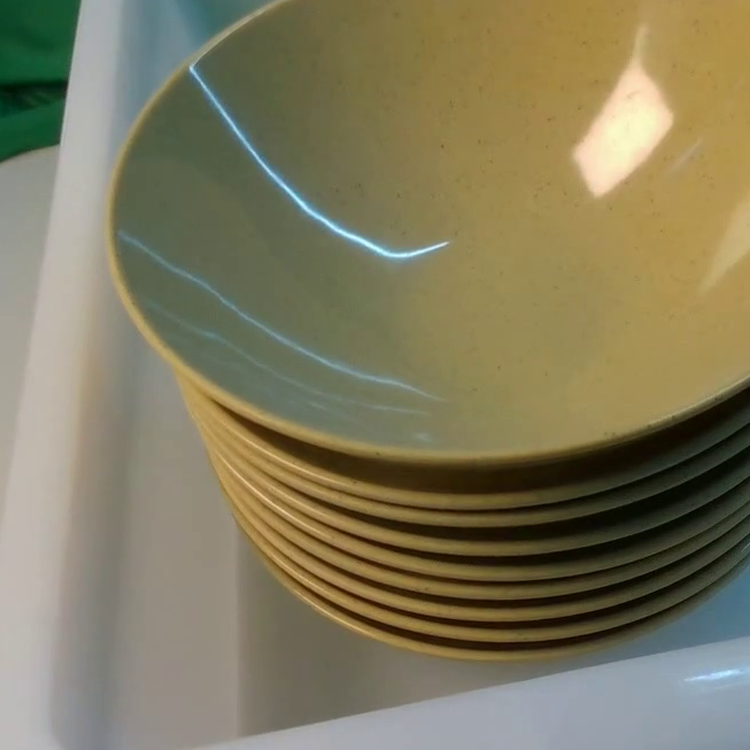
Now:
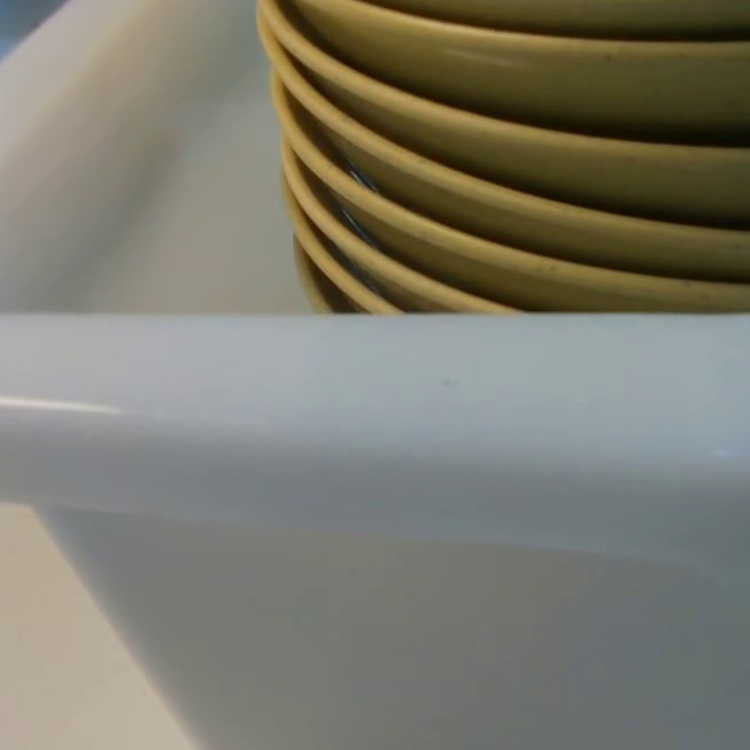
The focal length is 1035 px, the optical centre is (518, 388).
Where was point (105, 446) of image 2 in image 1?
out of view
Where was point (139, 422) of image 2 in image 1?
out of view
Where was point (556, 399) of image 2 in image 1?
out of view
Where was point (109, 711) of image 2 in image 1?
out of view
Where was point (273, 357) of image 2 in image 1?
out of view
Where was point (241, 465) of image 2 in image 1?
out of view
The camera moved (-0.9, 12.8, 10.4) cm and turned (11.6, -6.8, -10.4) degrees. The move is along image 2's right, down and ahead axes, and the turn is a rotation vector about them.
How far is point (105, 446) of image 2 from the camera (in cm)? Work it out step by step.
Same point in image 1: out of view, so can't triangulate
Depth by eye ≈ 11.7 cm
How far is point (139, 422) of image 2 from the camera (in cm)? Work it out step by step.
Same point in image 1: out of view, so can't triangulate
Depth by eye ≈ 11.6 cm
